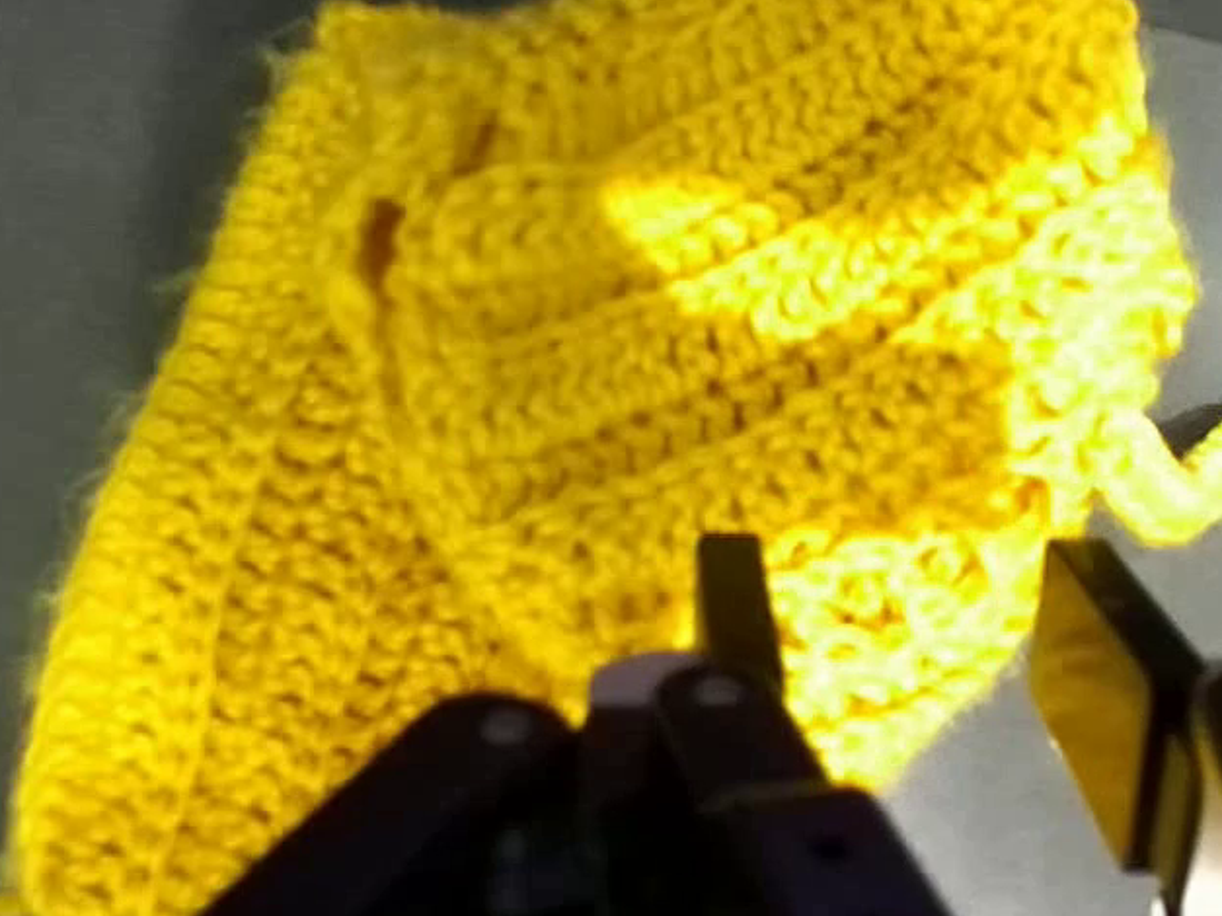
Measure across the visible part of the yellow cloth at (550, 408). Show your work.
Real size: about 18.1 cm
Edge pixels: (87, 521), (1185, 255)
Size in the image = sqrt((1185 - 87)^2 + (521 - 255)^2) = 1130 px
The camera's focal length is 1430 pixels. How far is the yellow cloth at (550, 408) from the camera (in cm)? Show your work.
Depth = focal length * real size / size in the image = 1430 * 18.1 / 1130 = 22.9 cm
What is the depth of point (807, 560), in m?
0.21
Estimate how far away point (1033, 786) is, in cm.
28.0
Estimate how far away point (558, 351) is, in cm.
21.6
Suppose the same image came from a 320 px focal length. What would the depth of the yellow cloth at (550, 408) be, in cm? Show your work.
Depth = focal length * real size / size in the image = 320 * 18.1 / 1130 = 5.1 cm
